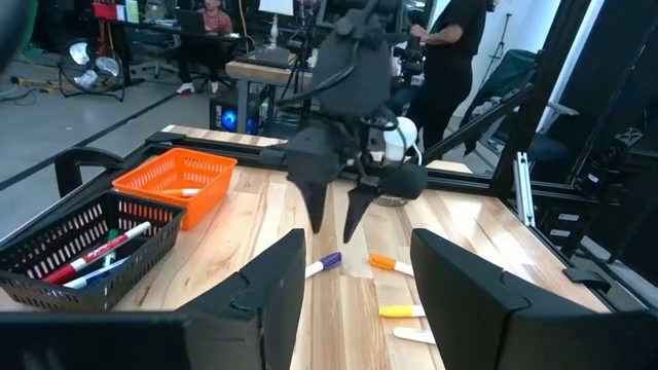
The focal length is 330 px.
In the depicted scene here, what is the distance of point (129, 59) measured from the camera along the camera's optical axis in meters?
3.74

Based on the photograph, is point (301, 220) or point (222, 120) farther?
point (222, 120)

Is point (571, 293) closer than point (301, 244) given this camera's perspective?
No

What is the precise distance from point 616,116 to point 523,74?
628mm

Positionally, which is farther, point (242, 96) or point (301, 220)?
point (242, 96)

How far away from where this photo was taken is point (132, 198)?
0.41m

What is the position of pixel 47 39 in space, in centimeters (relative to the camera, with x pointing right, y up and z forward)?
(-312.8, 164.0, 363.9)

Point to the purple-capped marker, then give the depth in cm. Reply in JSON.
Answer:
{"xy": [324, 264], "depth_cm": 42.2}

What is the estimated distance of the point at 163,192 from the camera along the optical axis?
20.62 inches

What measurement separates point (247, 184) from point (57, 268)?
30.1cm

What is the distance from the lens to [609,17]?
2.23 m

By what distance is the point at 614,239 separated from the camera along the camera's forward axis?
208.9 centimetres

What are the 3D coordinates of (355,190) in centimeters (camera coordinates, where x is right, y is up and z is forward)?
(2.5, -0.3, 34.9)

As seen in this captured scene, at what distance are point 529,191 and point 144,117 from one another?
3503 millimetres

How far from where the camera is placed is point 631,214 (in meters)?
2.00

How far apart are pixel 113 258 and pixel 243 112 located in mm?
1775

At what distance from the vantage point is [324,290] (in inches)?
15.52

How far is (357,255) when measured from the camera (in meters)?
0.46
